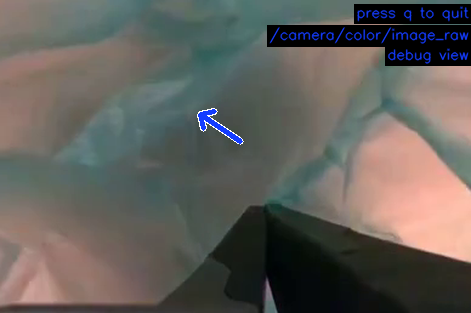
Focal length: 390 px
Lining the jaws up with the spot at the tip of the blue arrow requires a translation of 24 mm to the left and 1 mm up.
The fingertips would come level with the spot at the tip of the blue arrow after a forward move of 107 mm.
